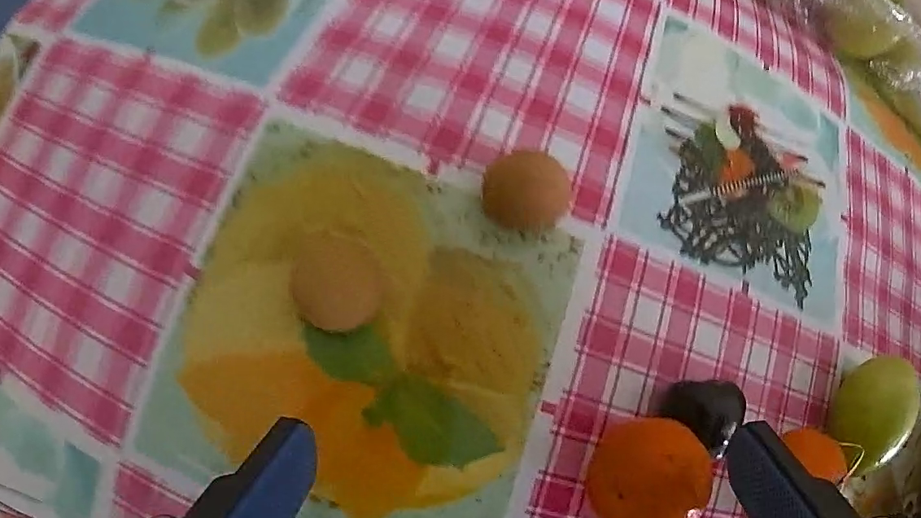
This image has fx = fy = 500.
Supposing the image were spun a quarter turn four times, would the small brown fruit @ column 526, row 185 lie to the left or right of the green fruit @ column 875, row 406?
left
From the viewpoint of someone facing the lens, which side is the green fruit @ column 875, row 406 on when compared to the small brown fruit @ column 526, row 185, left or right?
left
Reading the photo row by row from the bottom, which of the small brown fruit @ column 526, row 185 or the green fruit @ column 875, row 406 would you reach first?
the green fruit
